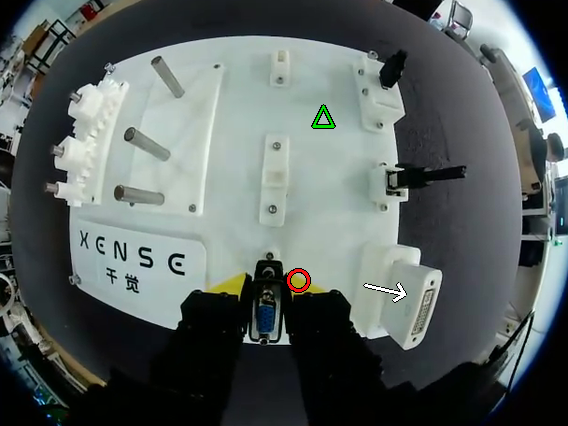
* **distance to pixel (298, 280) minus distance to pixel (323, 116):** -2.9 centimetres.
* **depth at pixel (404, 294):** 8.3 centimetres.
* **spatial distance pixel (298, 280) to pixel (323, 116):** 11.0 centimetres.
